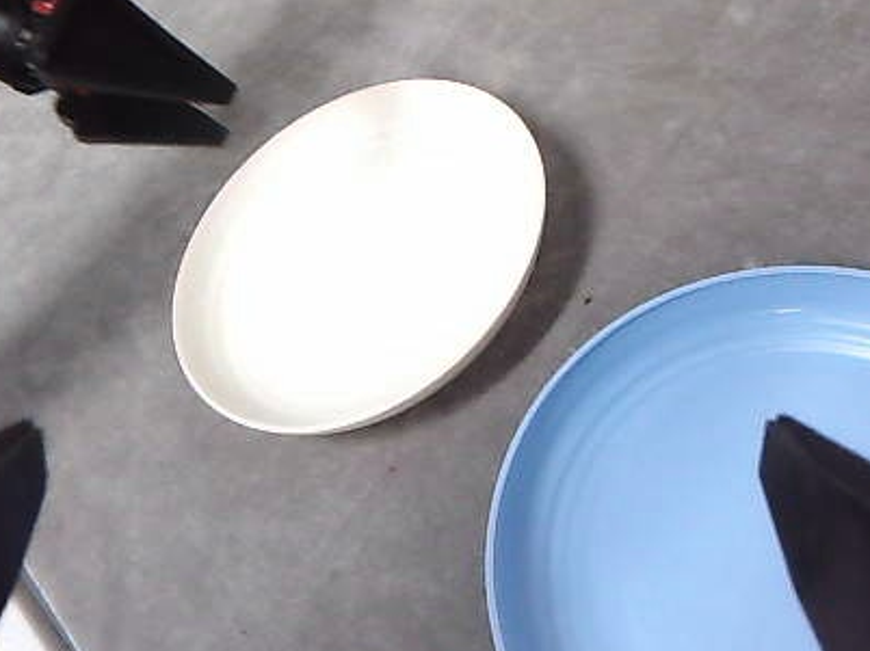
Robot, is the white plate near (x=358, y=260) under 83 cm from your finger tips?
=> Yes.
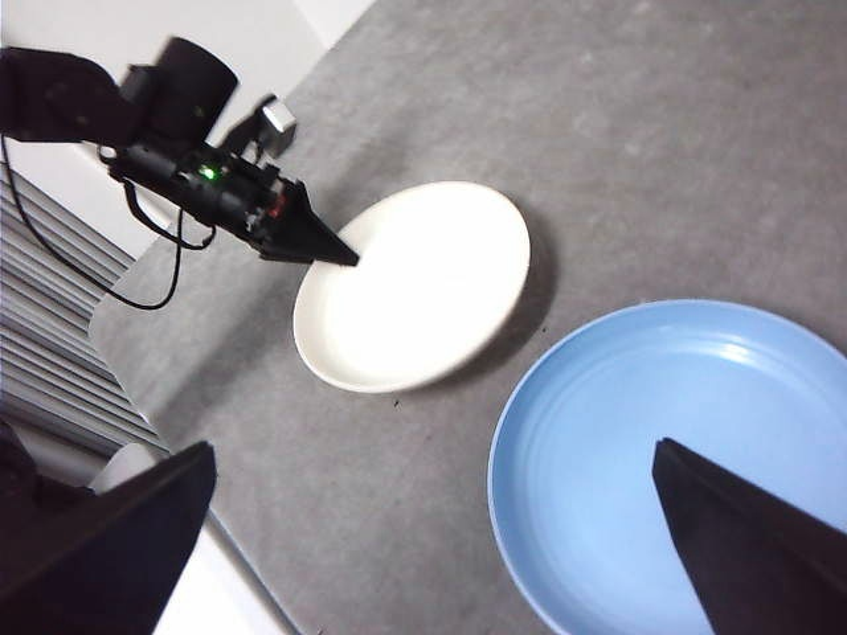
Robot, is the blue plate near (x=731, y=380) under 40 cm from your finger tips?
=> Yes.
